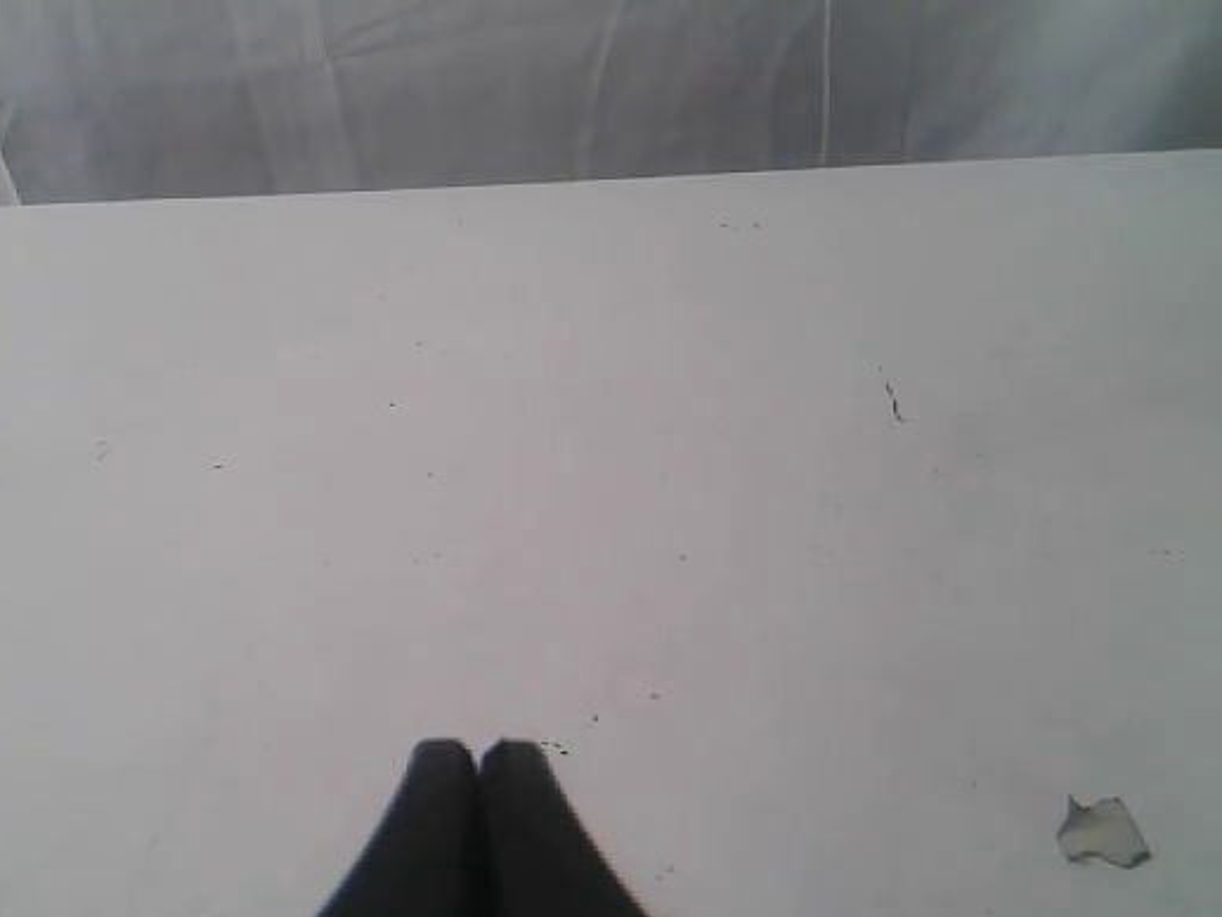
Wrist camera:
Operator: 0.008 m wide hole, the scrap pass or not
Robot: No
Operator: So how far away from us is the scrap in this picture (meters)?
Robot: 0.300 m
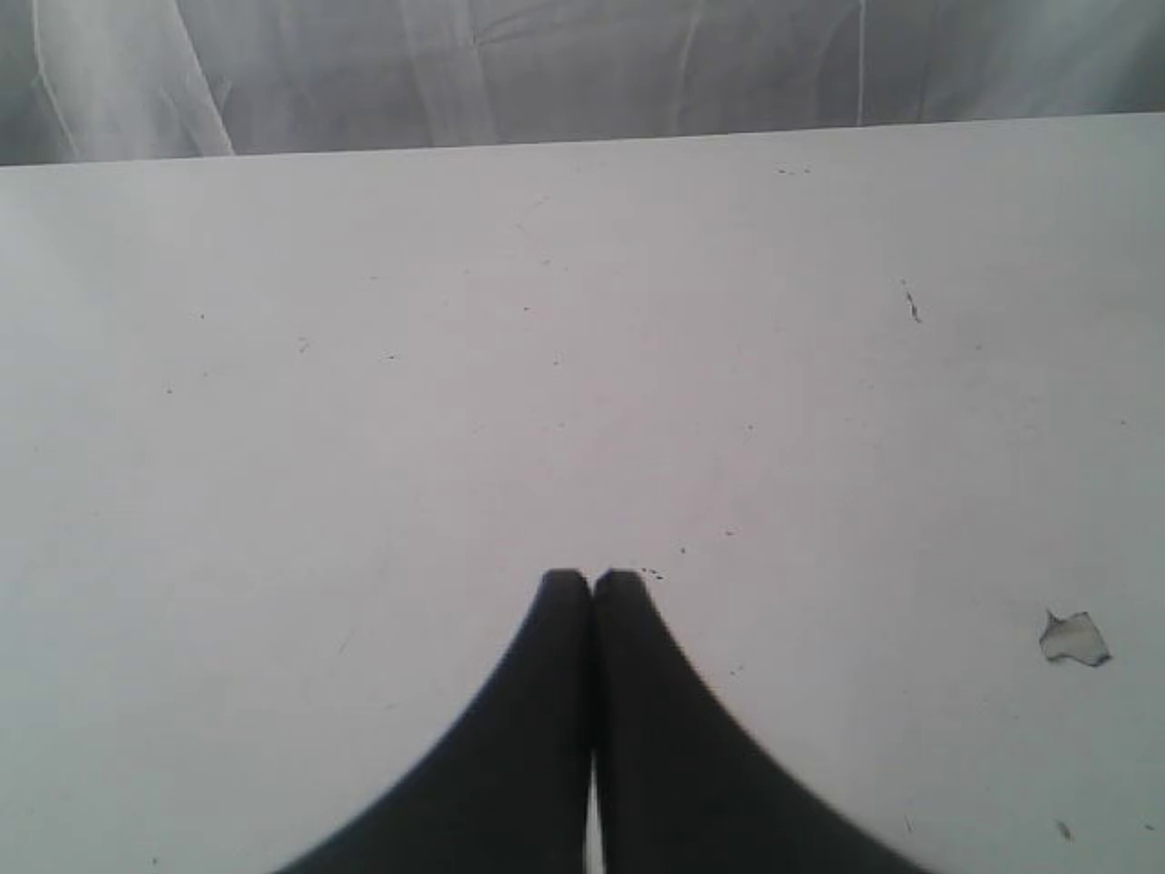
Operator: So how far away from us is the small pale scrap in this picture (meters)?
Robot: 0.299 m
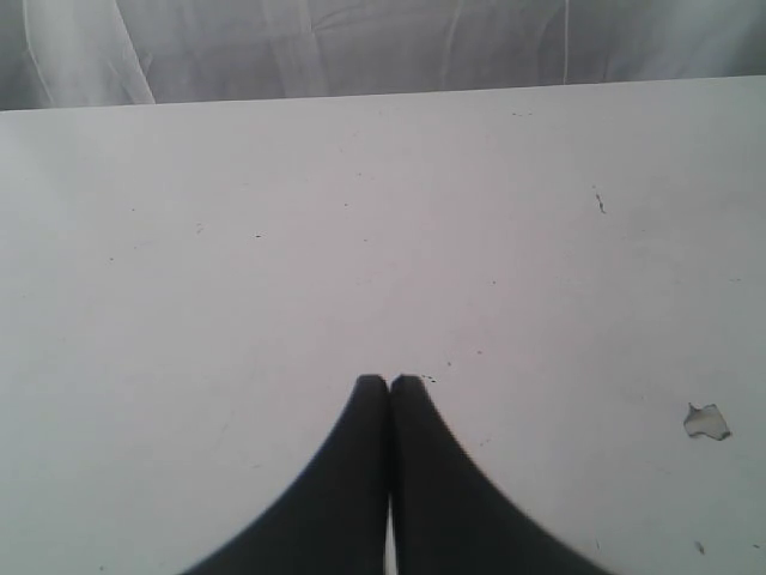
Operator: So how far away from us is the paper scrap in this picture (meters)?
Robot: 0.300 m
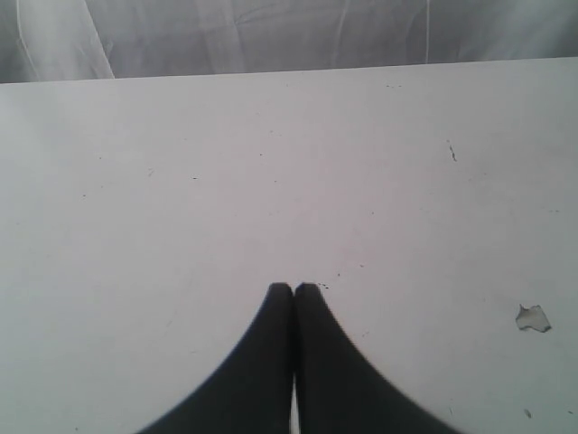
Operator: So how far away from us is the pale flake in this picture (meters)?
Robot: 0.298 m
